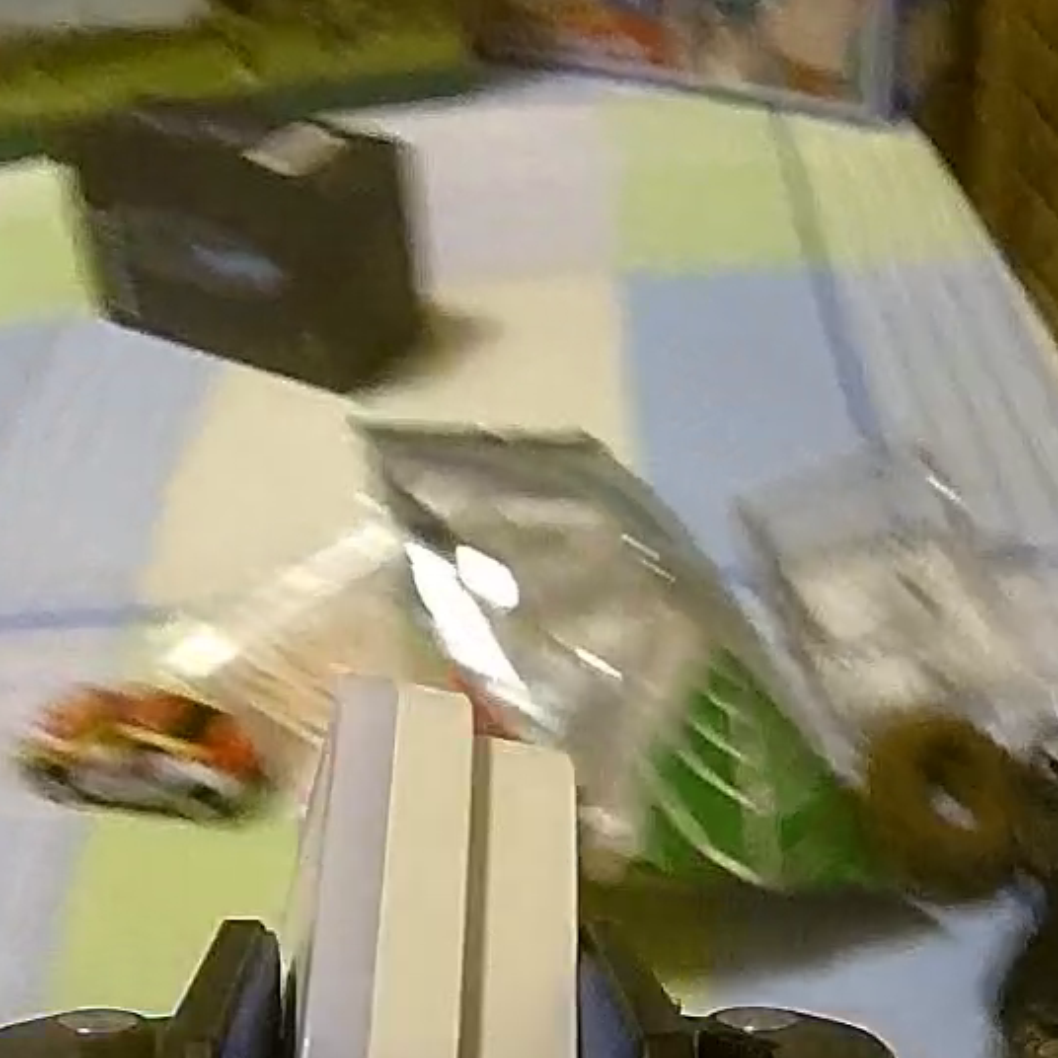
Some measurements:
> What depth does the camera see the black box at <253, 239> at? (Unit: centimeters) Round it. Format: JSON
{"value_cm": 47}
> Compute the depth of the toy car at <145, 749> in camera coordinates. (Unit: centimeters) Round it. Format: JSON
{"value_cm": 35}
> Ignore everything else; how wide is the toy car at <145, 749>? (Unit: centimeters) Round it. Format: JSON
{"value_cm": 3}
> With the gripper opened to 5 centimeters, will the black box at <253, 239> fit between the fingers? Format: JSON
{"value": false}
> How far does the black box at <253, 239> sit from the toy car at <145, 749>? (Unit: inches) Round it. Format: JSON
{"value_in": 8}
